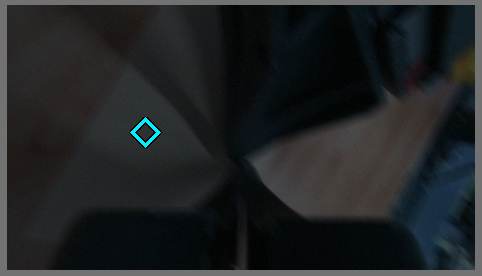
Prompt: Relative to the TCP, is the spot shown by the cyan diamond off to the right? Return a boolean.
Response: false

